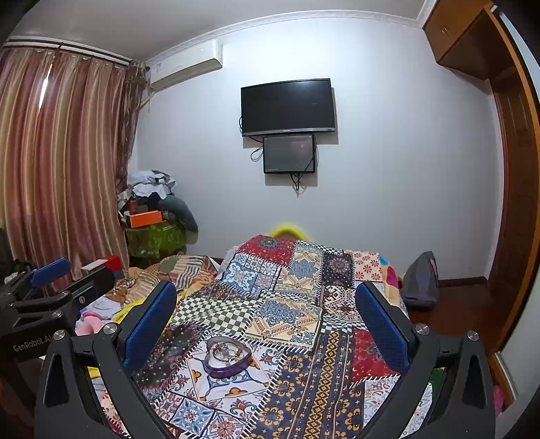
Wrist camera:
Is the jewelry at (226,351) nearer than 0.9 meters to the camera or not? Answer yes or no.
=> yes
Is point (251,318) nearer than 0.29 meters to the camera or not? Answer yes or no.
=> no
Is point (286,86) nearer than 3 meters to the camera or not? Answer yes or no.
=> yes
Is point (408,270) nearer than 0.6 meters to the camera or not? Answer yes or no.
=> no
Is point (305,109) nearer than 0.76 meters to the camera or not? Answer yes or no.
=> no
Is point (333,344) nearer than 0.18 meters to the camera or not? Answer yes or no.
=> no
